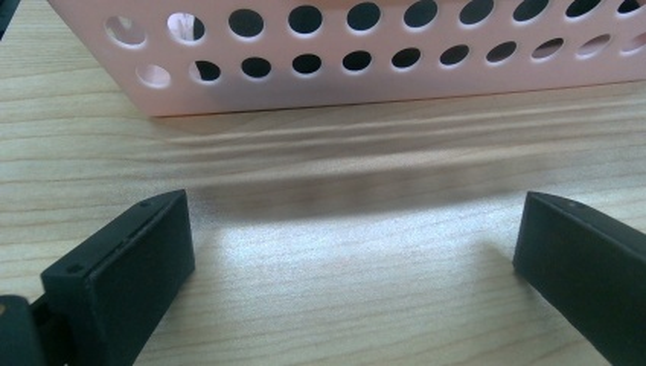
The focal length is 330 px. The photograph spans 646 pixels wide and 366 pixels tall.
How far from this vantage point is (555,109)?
15.5cm

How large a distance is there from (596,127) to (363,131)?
0.108 metres

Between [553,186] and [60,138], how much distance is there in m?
0.216

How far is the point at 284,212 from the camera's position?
13.1cm

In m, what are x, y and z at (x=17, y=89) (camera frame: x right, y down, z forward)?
(-0.149, -0.046, 0.161)

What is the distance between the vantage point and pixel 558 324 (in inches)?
4.43

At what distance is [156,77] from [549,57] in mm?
166

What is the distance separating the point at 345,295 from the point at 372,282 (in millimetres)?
11

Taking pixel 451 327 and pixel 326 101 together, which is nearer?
pixel 451 327

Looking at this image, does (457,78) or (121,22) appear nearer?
(121,22)

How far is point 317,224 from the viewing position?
0.129 meters

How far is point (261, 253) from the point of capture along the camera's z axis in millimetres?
124

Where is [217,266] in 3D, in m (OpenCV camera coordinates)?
(-0.038, 0.031, 0.121)

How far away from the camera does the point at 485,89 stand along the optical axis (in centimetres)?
15.5

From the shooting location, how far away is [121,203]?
5.23 inches

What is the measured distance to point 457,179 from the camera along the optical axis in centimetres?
13.8

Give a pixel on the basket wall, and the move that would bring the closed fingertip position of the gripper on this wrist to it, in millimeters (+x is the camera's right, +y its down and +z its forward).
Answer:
(366, 69), offset (8, -53, 23)

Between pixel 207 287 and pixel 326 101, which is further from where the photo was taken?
pixel 326 101
